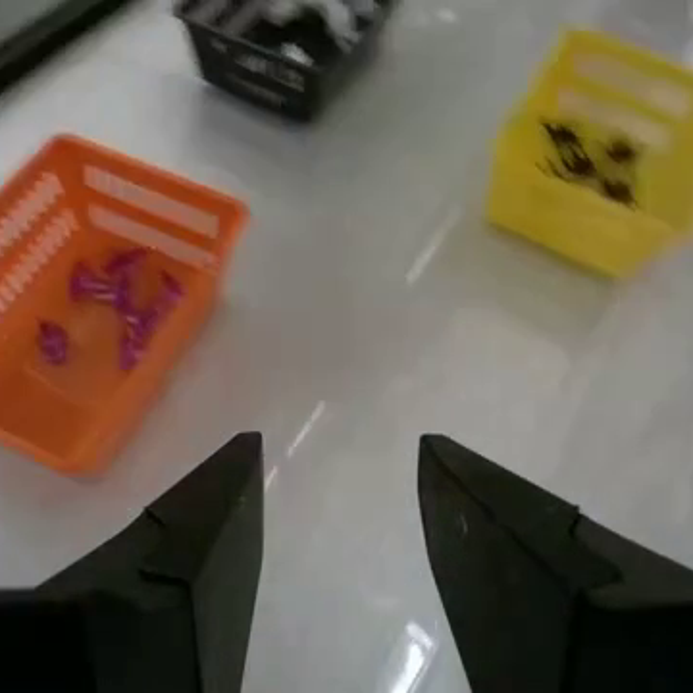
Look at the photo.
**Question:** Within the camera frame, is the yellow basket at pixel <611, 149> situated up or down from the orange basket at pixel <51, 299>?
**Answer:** up

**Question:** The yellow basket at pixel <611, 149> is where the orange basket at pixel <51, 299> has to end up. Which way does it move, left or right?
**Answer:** right

